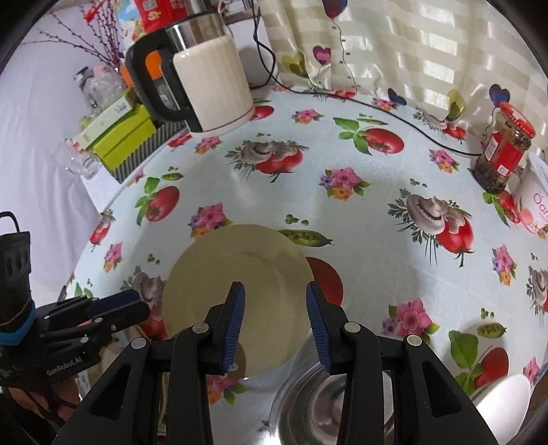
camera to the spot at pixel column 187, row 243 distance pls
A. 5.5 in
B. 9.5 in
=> B
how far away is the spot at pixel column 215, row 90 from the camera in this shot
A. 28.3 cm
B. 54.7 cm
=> A
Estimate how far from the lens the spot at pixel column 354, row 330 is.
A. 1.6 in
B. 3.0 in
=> B
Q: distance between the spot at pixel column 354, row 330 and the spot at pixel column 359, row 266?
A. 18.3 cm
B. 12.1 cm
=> B
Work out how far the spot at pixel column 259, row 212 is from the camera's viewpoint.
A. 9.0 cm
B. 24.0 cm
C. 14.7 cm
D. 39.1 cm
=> B
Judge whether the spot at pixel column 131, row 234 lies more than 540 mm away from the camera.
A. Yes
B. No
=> B
